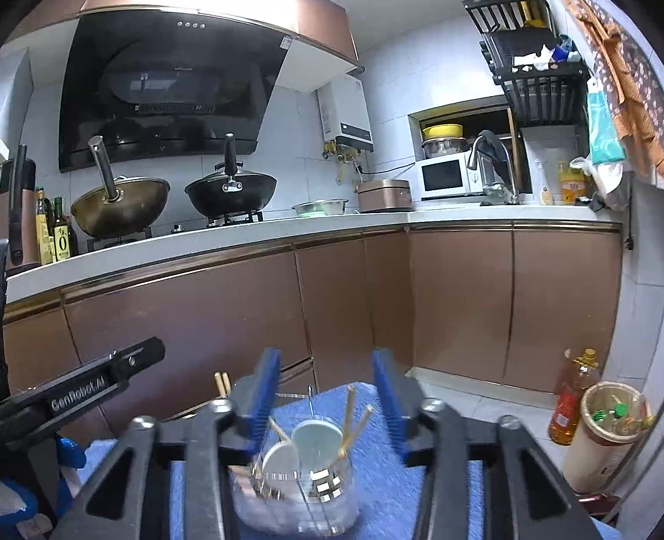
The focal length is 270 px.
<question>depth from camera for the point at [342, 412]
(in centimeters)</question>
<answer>42 cm, roughly.</answer>
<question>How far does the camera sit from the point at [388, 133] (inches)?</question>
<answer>64 in.</answer>
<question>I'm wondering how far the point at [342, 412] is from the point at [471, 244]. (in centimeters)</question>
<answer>Roughly 80 cm.</answer>
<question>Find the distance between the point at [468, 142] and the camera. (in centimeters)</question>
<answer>About 141 cm from the camera.</answer>
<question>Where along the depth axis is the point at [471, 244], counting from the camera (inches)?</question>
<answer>Its depth is about 37 in.</answer>
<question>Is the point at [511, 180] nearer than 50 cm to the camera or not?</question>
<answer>no</answer>
